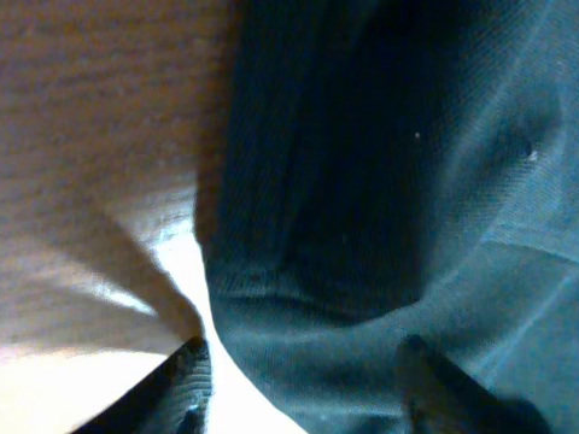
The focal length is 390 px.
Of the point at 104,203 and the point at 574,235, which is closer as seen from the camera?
the point at 104,203

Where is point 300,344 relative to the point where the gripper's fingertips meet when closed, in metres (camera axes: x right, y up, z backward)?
(0.000, 0.001, -0.005)

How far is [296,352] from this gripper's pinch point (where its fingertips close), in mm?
6

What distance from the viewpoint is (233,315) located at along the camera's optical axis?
3.45 inches

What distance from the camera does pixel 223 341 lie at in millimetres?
94

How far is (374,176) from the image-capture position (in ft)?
0.256

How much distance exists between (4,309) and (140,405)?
1.52 inches

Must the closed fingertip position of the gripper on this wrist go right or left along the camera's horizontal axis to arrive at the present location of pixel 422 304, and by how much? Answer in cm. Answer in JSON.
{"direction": "right", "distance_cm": 3.4}

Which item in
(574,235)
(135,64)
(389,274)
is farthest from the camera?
(574,235)

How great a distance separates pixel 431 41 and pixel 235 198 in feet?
0.151

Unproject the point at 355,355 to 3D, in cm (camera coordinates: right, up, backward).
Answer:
(1.8, -3.8, -10.8)

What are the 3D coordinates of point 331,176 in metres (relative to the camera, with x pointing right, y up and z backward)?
(0.008, 0.008, -0.079)

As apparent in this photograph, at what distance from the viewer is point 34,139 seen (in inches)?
2.60

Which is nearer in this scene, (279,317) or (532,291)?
(279,317)

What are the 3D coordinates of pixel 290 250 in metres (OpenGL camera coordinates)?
(0.000, -0.007, -0.083)

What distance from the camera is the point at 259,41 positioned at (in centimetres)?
6.6

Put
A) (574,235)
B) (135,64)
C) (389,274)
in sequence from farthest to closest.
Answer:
1. (574,235)
2. (389,274)
3. (135,64)

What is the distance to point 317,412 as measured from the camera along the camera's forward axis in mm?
113

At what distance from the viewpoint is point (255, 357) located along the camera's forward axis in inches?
3.84

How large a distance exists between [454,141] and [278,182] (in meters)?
0.035

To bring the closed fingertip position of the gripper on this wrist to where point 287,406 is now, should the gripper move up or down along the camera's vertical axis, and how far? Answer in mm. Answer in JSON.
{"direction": "down", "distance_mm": 19}

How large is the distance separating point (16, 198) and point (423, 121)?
0.075 meters

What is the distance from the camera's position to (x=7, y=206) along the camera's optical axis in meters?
0.070

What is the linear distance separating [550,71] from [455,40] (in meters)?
0.032

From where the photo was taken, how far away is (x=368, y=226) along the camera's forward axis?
8.1 centimetres

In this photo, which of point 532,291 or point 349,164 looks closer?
point 349,164
